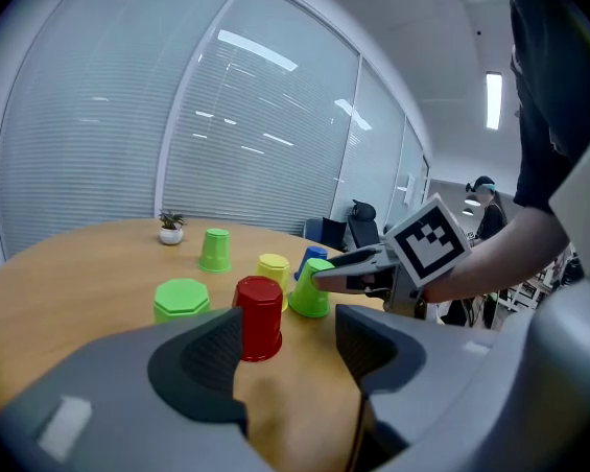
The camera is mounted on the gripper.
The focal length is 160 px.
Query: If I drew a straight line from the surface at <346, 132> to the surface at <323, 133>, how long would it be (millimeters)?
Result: 255 mm
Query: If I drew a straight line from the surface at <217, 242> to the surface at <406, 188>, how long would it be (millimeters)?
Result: 2712 mm
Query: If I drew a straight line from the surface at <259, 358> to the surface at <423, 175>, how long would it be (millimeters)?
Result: 3981 mm
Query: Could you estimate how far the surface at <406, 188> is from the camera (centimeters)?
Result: 208.9 cm
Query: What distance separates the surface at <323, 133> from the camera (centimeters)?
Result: 94.4 cm
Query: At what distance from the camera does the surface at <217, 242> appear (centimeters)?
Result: 29.3 cm
